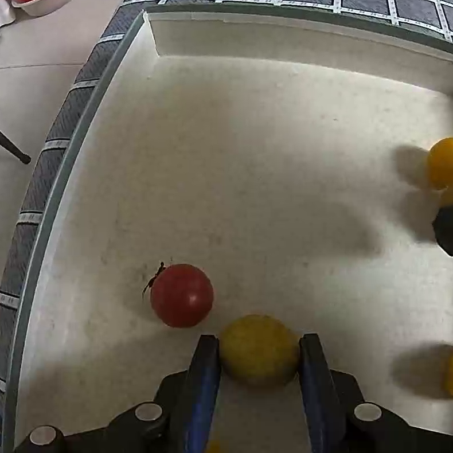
1. Suppose the red cherry tomato @ (181,288) is moved to where the yellow cherry tomato @ (449,158) now sits. Which way does it go in the image, right or left?
right
2. Picture a shutter sliding down over the image from the top. Which gets covered first: the yellow cherry tomato @ (449,158) or the red cherry tomato @ (181,288)?
the yellow cherry tomato
3. If you extend the line from the red cherry tomato @ (181,288) through the yellow cherry tomato @ (449,158) beyond the yellow cherry tomato @ (449,158), does it keep heading right or left horizontally?
right
